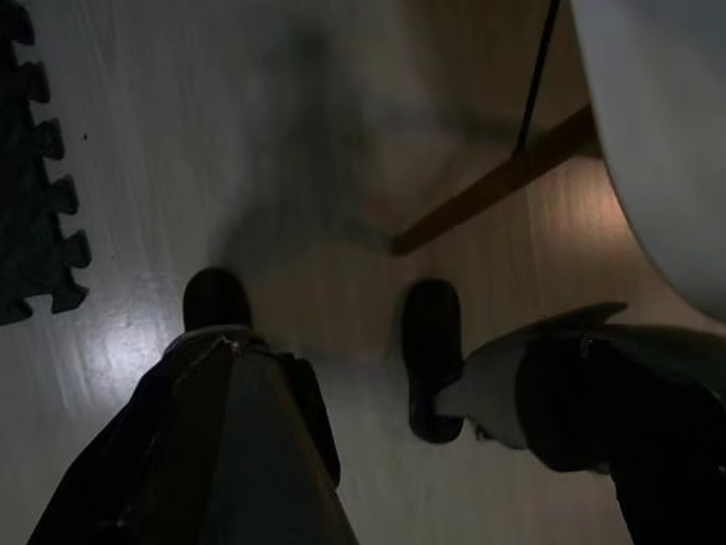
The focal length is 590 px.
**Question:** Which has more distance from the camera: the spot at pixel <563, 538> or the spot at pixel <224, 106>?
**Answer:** the spot at pixel <563, 538>

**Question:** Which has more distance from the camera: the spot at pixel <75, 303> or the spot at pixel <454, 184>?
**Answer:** the spot at pixel <454, 184>

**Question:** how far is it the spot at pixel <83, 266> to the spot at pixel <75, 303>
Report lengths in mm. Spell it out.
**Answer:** thirty-six millimetres

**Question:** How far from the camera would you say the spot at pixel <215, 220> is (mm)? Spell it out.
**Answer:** five hundred eighty-two millimetres

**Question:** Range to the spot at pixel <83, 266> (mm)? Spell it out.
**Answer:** five hundred fifty-nine millimetres

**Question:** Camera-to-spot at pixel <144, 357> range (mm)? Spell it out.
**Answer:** five hundred eighty-one millimetres

